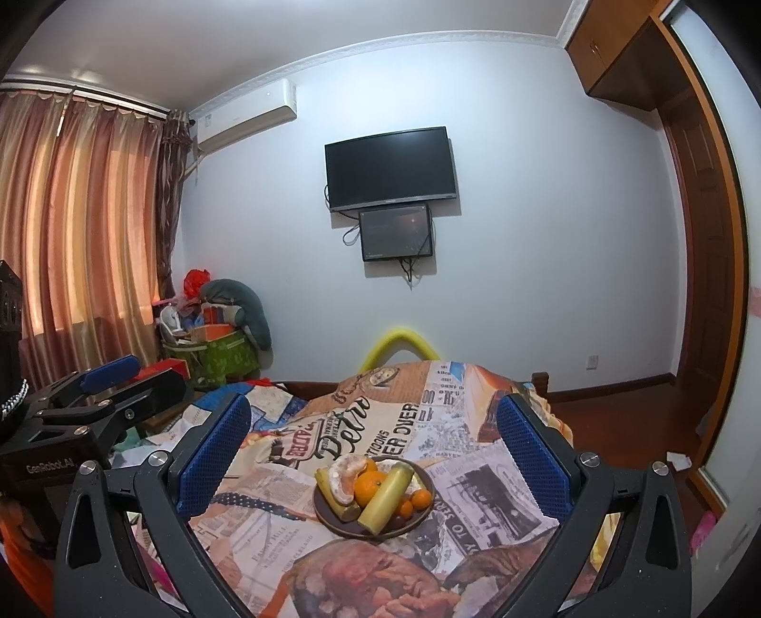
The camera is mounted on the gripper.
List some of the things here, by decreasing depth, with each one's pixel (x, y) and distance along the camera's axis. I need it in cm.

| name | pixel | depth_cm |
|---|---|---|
| yellow foam tube | [372, 361] | 176.8 |
| green storage bin | [209, 363] | 155.7 |
| small black monitor | [395, 232] | 155.6 |
| white air conditioner | [274, 104] | 149.8 |
| black flat-screen television | [415, 165] | 146.1 |
| peeled pomelo piece | [416, 484] | 41.3 |
| peeled pomelo piece | [342, 474] | 40.6 |
| orange fruit | [366, 484] | 38.5 |
| orange fruit | [420, 499] | 36.7 |
| yellow-green cylindrical fruit | [350, 513] | 36.1 |
| orange fruit | [405, 508] | 35.2 |
| brown round plate | [353, 529] | 34.0 |
| yellow-green cylindrical fruit | [381, 508] | 33.2 |

